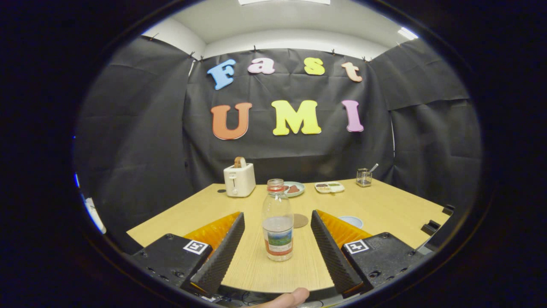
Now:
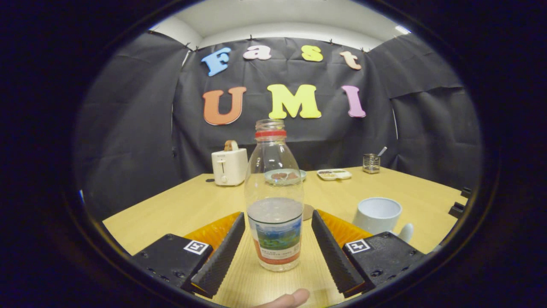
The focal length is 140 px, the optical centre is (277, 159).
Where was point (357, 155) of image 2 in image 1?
[354, 167]
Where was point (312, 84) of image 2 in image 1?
[314, 99]
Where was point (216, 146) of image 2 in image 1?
[225, 159]
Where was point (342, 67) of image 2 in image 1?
[343, 80]
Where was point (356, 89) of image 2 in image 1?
[356, 103]
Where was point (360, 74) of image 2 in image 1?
[361, 86]
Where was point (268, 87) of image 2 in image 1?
[272, 103]
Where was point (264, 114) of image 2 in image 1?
[269, 130]
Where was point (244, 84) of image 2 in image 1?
[249, 100]
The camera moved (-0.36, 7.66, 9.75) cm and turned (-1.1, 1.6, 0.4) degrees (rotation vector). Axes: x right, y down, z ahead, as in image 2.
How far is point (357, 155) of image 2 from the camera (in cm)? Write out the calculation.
In image 1: (354, 167)
Lens distortion: too large to triangulate
Depth by eye ≈ 84.4 cm
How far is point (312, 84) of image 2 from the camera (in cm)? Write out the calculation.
In image 1: (314, 99)
Lens distortion: too large to triangulate
Depth by eye ≈ 82.0 cm
